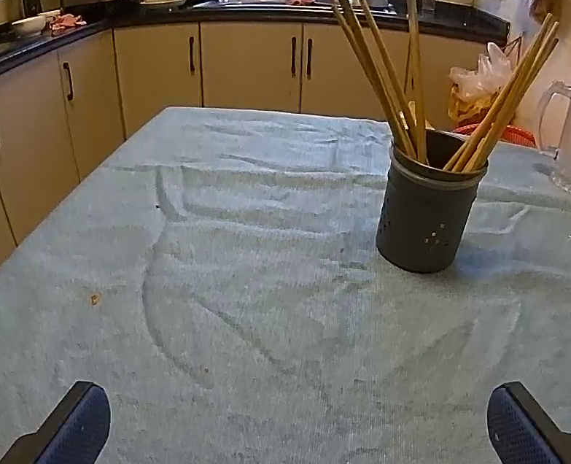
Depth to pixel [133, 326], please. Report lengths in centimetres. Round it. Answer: roughly 31 centimeters
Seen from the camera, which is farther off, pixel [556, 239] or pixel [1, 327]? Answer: pixel [556, 239]
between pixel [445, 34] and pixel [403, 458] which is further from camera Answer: pixel [445, 34]
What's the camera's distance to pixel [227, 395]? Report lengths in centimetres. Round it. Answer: roughly 26 centimeters
